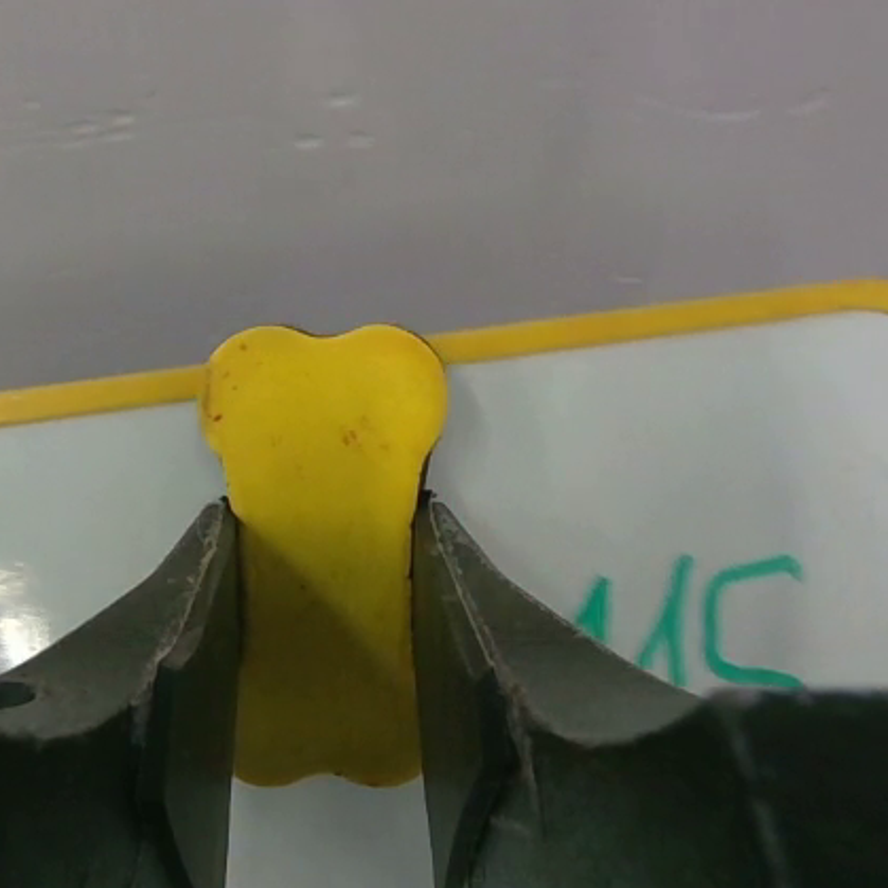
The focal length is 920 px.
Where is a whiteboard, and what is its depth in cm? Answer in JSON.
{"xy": [717, 473], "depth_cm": 16.3}
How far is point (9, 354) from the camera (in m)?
0.28
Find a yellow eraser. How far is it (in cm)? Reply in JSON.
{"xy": [323, 405], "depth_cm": 13.9}
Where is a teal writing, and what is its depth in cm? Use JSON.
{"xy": [660, 643], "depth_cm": 16.2}
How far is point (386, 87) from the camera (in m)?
0.23
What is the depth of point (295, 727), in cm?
13.8
